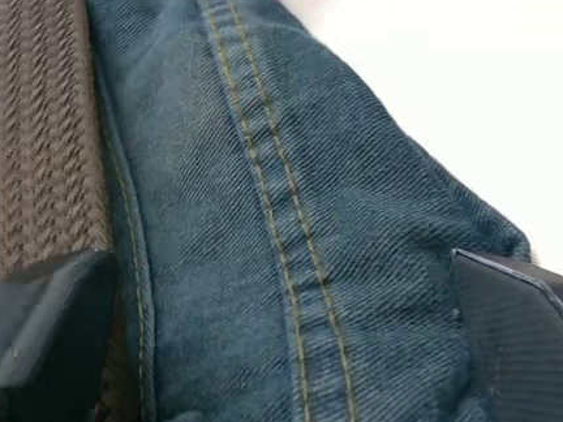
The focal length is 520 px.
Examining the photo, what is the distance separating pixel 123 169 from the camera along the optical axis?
119 millimetres

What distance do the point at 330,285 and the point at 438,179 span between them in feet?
0.110

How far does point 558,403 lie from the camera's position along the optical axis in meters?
0.063

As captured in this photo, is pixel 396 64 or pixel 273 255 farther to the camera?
pixel 396 64

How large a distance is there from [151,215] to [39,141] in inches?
1.27

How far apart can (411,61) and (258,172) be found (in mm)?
68

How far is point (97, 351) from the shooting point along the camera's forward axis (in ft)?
0.228

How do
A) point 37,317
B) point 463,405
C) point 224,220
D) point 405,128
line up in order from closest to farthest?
1. point 37,317
2. point 463,405
3. point 224,220
4. point 405,128

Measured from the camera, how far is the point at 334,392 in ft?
0.261

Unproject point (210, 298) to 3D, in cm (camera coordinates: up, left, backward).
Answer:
(-1.7, 1.4, -9.8)

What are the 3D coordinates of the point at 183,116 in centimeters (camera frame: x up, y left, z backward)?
(2.3, 2.4, -12.5)

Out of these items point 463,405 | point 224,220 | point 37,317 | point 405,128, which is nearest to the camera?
point 37,317

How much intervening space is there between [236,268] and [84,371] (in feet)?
0.128

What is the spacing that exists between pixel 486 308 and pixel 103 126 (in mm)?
95

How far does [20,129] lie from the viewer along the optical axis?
12.2 cm

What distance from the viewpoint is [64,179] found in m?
0.109

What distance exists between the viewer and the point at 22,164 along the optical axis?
115 millimetres

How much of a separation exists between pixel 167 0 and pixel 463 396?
125mm

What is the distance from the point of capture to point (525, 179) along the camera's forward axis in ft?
0.397

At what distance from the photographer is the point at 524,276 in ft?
0.235

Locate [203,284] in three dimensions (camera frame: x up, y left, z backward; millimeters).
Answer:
(-15, 16, -101)

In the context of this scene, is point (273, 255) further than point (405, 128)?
No

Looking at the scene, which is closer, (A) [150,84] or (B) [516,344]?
(B) [516,344]
